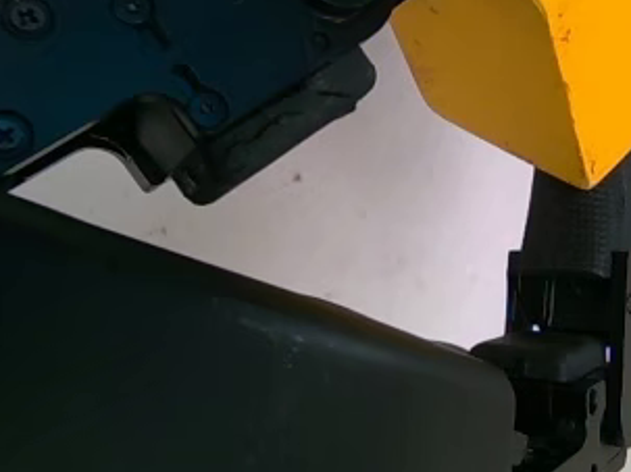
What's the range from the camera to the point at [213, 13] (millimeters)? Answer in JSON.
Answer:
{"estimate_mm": 81}
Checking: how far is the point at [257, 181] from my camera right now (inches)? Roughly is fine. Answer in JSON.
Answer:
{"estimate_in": 11}
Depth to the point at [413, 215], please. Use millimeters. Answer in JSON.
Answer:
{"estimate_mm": 323}
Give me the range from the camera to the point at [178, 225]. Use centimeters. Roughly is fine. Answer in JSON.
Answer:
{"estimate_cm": 26}
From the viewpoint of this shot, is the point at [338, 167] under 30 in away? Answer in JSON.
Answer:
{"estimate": true}
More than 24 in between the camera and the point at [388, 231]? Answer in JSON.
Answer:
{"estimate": false}
